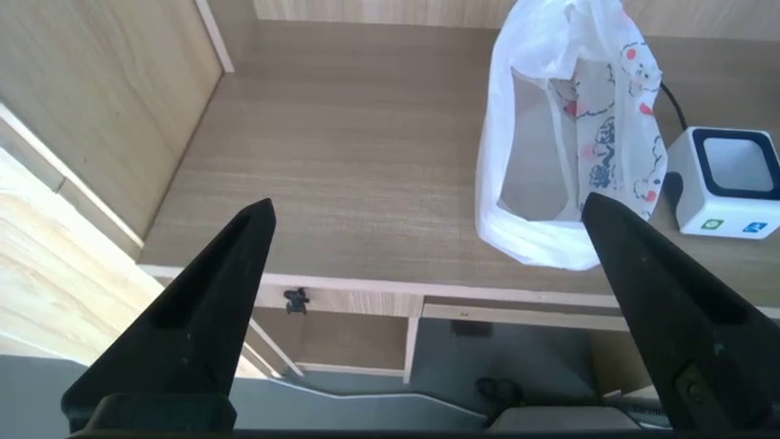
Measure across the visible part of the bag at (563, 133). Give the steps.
Real size ≈ 17.5 cm
Endpoints: (484, 129), (660, 138)
Apparent size = √((660 - 484)² + (138 - 129)²) = 176 px
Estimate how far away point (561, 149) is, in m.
0.50
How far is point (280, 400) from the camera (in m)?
1.00
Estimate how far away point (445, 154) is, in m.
0.51
